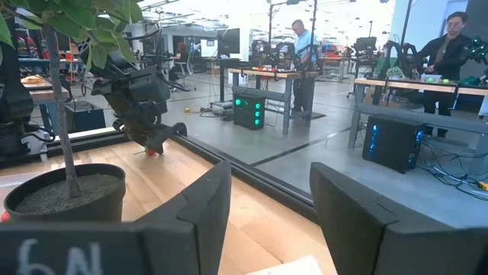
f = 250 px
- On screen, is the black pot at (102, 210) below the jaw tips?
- Yes.
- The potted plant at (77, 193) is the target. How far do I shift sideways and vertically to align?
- Needs 22.6 cm left and 12.2 cm down to point at the potted plant at (77, 193).
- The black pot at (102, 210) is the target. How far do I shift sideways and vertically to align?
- Needs 18.3 cm left and 13.0 cm down to point at the black pot at (102, 210).
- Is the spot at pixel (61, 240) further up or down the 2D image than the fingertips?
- The spot at pixel (61, 240) is further down in the 2D image.
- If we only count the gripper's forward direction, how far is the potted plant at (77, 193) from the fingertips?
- Around 17.0 cm to go.
